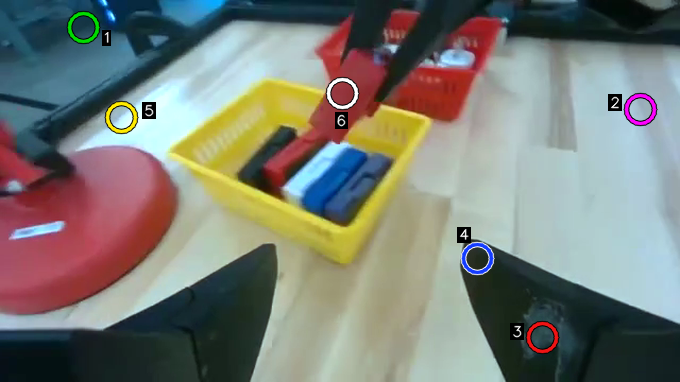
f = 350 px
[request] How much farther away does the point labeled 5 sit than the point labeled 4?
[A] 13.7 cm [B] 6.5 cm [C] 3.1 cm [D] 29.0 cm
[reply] [D] 29.0 cm
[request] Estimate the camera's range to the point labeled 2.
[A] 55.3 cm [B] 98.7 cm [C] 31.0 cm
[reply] [C] 31.0 cm
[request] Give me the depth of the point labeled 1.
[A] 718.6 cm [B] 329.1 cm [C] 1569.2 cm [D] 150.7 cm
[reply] [B] 329.1 cm
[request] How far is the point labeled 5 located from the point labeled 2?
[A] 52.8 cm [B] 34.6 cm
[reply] [A] 52.8 cm
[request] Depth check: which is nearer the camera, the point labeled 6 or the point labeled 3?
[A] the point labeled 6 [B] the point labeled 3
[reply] [B] the point labeled 3
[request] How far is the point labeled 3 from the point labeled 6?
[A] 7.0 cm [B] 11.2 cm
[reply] [B] 11.2 cm
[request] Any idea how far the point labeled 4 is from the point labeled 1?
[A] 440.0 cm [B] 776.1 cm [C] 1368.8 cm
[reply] [A] 440.0 cm
